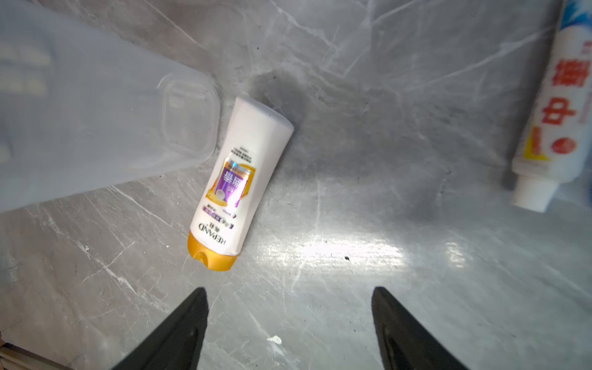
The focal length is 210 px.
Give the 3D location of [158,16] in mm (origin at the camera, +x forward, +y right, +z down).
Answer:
(160, -102, -118)

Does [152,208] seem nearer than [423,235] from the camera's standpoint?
No

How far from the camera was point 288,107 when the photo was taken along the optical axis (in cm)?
13.9

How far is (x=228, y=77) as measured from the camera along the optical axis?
0.491 ft

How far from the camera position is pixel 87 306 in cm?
27.7

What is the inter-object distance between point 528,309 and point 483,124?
0.100m

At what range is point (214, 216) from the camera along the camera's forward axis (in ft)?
0.475

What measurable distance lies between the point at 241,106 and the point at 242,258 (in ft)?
0.380

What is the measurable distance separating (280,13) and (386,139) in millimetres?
99

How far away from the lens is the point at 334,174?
0.137 metres

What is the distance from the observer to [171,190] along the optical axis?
188mm

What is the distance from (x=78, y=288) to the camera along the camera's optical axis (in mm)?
277

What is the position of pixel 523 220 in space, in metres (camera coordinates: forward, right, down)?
(0.109, 0.123, 0.020)

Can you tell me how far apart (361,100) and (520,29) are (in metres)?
0.073

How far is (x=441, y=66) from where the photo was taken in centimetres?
10.9

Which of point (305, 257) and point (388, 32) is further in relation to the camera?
point (305, 257)

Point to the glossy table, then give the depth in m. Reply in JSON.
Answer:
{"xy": [352, 320], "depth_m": 0.152}
